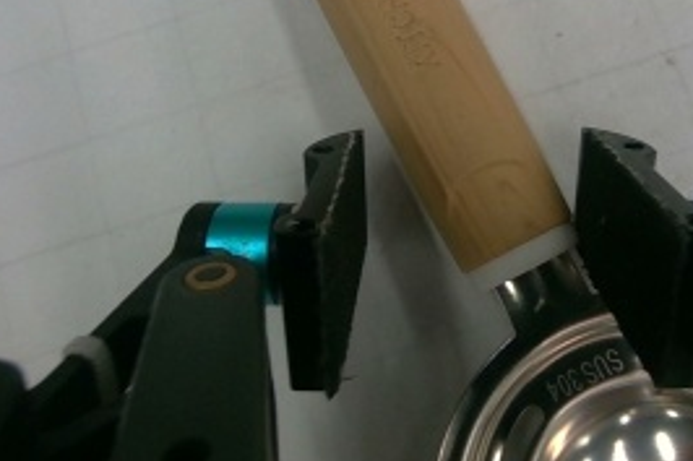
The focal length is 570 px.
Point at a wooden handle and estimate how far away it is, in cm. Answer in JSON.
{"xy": [423, 24], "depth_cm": 9.6}
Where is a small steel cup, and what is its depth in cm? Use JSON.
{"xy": [590, 415], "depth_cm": 9.6}
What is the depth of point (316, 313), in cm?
6.8
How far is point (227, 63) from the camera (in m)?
0.117
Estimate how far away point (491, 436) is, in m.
0.092
